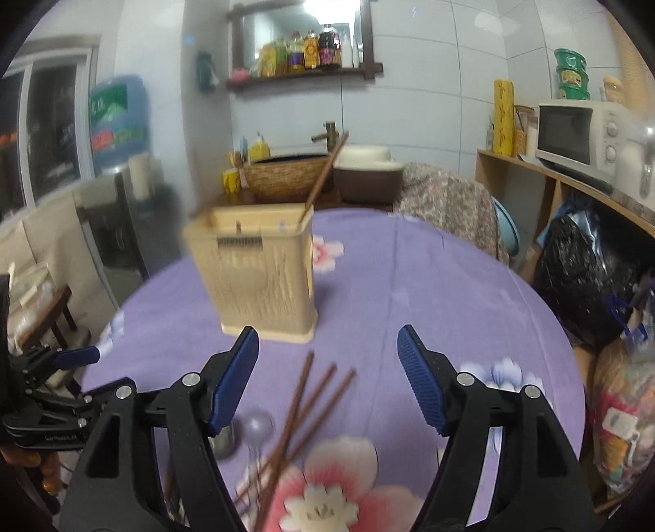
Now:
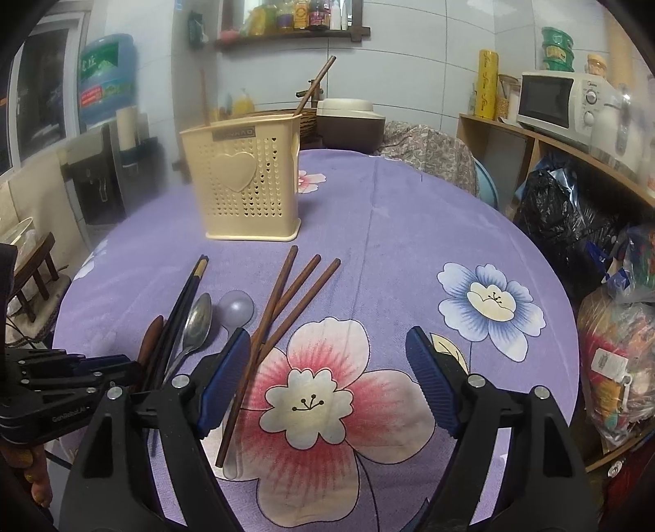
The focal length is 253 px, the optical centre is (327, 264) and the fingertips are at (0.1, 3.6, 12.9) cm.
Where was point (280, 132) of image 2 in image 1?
[289, 245]
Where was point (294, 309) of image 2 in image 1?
[311, 426]
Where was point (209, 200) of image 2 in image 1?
[222, 300]
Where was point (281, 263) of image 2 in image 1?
[298, 374]
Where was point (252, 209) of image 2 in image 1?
[266, 311]
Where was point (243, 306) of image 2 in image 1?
[262, 424]
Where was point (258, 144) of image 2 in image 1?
[267, 255]
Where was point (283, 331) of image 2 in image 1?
[300, 446]
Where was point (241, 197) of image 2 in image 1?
[254, 301]
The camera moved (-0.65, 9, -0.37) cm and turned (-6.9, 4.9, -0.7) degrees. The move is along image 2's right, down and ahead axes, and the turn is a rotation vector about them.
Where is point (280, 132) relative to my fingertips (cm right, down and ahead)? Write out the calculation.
In image 1: (289, 245)
Lens distortion: too large to triangulate
Depth ≈ 23.3 cm
Right of the camera ≈ -5.0 cm
Down from the camera ≈ -13.6 cm
Offset = (right, down, depth) − fingertips = (-5.0, -13.6, 23.3) − (0.1, 3.6, 12.9) = (-5.1, -17.2, 10.4) cm
Is that point where the fingertips would close? no
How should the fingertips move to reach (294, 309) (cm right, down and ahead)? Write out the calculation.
In image 1: (311, 426)
Lens distortion: too large to triangulate
Depth ≈ 22.2 cm
Right of the camera ≈ -3.0 cm
Down from the camera ≈ 4.1 cm
Offset = (right, down, depth) − fingertips = (-3.0, 4.1, 22.2) − (0.1, 3.6, 12.9) = (-3.1, 0.5, 9.3) cm
Is that point where the fingertips would close? no
